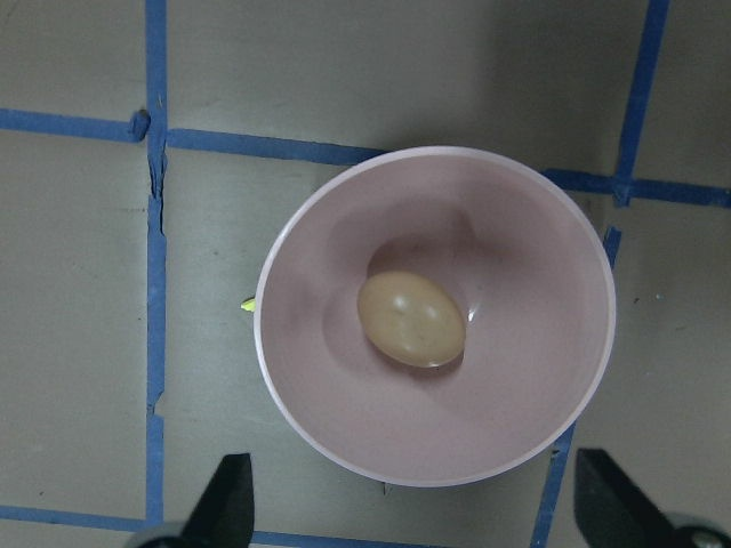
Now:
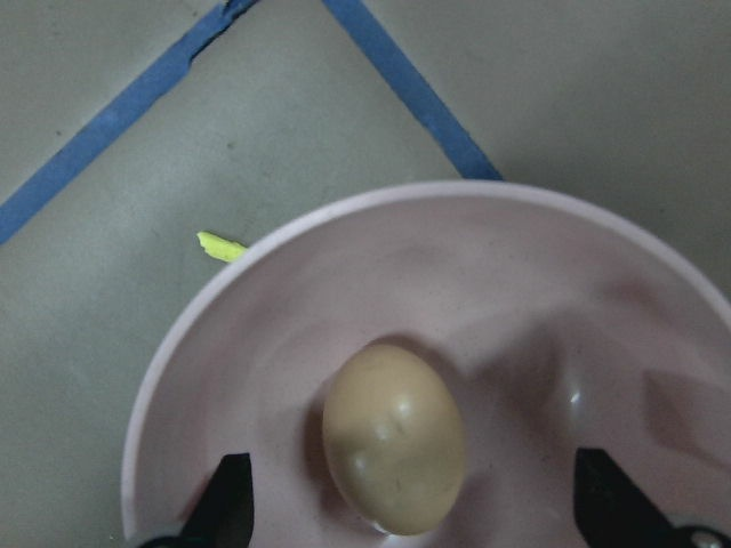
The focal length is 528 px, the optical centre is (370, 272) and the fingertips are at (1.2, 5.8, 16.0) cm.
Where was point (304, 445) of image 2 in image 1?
[379, 358]
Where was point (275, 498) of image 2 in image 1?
[387, 393]
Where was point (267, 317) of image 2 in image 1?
[300, 317]
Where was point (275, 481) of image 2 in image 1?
[379, 385]
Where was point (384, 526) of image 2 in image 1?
[436, 362]
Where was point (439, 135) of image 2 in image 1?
[303, 156]
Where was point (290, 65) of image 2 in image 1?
[205, 190]
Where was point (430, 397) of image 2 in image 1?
[407, 285]
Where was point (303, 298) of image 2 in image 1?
[309, 292]
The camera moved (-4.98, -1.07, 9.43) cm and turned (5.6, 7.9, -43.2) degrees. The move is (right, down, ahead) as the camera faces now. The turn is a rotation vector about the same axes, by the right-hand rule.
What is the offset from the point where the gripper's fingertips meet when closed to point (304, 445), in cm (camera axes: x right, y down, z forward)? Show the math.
In image 1: (379, 358)
Lens distortion: small
Without the rotation = (379, 358) rotated by (-5.6, -7.9, 43.2) degrees = (229, 364)
Shift in y = 364 − 445 = -81 px
Pixels from centre = 364 − 272 = 92 px
Depth = (focal length × move down − pixels from centre × move ahead) ÷ shift = (528 × (-1.07) − 92 × 9.43) ÷ (-81) = (-564.96 − 867.56) ÷ (-81) = -1432.52 ÷ (-81) = 17.7 cm
Right of the camera = (x − centre x) × depth ÷ focal length = (304 − 370) × 17.7 ÷ 528 = -2.2 cm
Down from the camera = (y − centre y) × depth ÷ focal length = (445 − 272) × 17.7 ÷ 528 = 5.8 cm
Offset = (right, down, depth) − fingertips = (-2.2, 5.8, 17.7) − (1.2, 5.8, 16.0) = (-3.4, 0.0, 1.7) cm
Would closing now pinch that exact spot? no
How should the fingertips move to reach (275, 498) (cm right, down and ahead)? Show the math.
In image 1: (387, 393)
Lens distortion: small
Without the rotation = (387, 393) rotated by (-5.6, -7.9, 43.2) degrees = (210, 397)
Shift in y = 397 − 498 = -101 px
Pixels from centre = 397 − 272 = 125 px
Depth = (focal length × move down − pixels from centre × move ahead) ÷ shift = (528 × (-1.07) − 125 × 9.43) ÷ (-101) = (-564.96 − 1178.75) ÷ (-101) = -1743.71 ÷ (-101) = 17.3 cm
Right of the camera = (x − centre x) × depth ÷ focal length = (275 − 370) × 17.3 ÷ 528 = -3.1 cm
Down from the camera = (y − centre y) × depth ÷ focal length = (498 − 272) × 17.3 ÷ 528 = 7.4 cm
Offset = (right, down, depth) − fingertips = (-3.1, 7.4, 17.3) − (1.2, 5.8, 16.0) = (-4.3, 1.6, 1.3) cm
Would closing now pinch that exact spot? maybe
